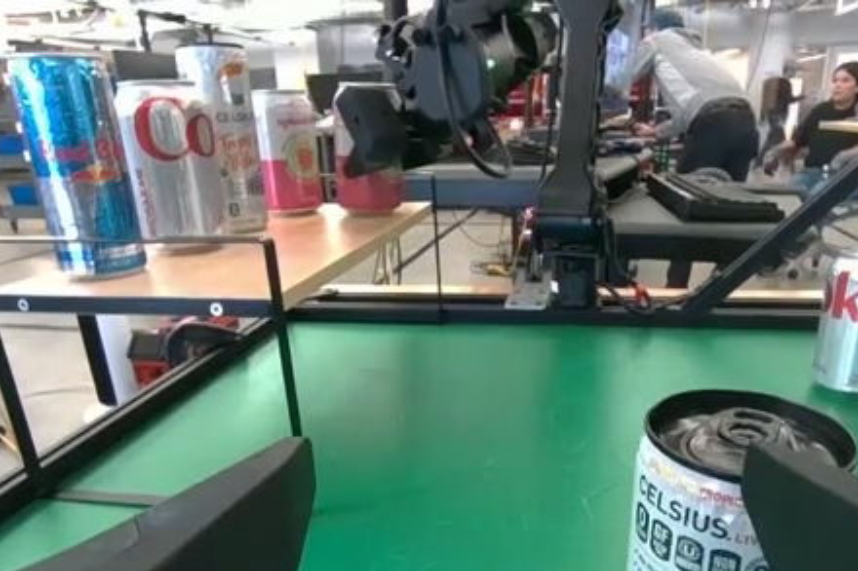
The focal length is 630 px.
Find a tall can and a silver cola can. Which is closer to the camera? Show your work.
Tall can: pixel (59, 80), depth ≈ 36.5 cm
Silver cola can: pixel (162, 110), depth ≈ 44.0 cm
Compare the depths: 36.5 < 44.0
Answer: tall can
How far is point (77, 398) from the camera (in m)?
2.515
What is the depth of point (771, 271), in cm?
71.2
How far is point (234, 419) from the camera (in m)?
0.539
